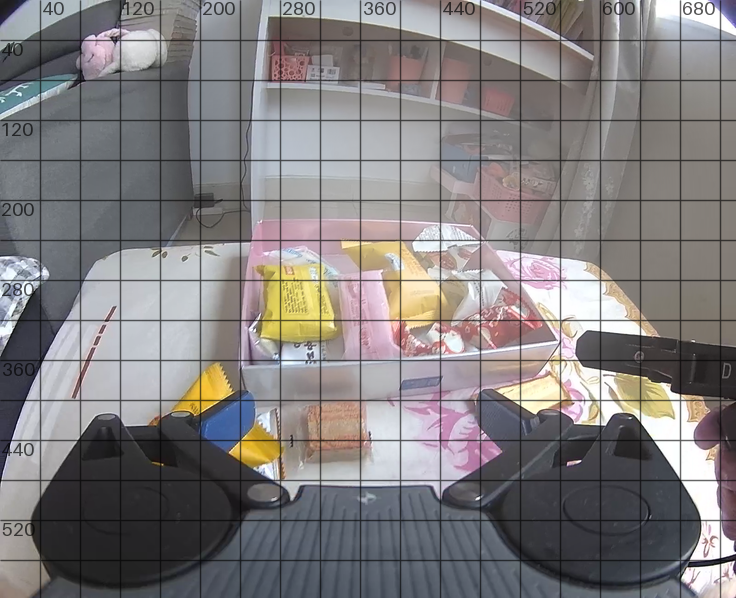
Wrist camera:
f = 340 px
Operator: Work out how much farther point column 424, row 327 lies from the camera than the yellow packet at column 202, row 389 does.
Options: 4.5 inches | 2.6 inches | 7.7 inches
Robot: 4.5 inches
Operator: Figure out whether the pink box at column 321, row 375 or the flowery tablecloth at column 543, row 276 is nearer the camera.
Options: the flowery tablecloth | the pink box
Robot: the pink box
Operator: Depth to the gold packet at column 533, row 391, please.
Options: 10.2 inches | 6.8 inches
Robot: 10.2 inches
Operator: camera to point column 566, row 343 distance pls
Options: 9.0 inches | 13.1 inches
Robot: 13.1 inches
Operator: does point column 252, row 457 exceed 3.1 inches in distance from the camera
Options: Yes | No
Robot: Yes
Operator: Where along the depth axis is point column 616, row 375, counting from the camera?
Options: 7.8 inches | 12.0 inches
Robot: 12.0 inches
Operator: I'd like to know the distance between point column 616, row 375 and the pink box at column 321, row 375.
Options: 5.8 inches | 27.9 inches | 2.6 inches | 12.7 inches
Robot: 12.7 inches
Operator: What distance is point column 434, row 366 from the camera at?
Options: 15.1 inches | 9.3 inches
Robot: 9.3 inches
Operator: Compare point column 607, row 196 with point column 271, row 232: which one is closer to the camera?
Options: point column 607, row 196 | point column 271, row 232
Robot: point column 271, row 232
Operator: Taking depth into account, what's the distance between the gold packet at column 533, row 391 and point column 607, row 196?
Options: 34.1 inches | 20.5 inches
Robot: 34.1 inches
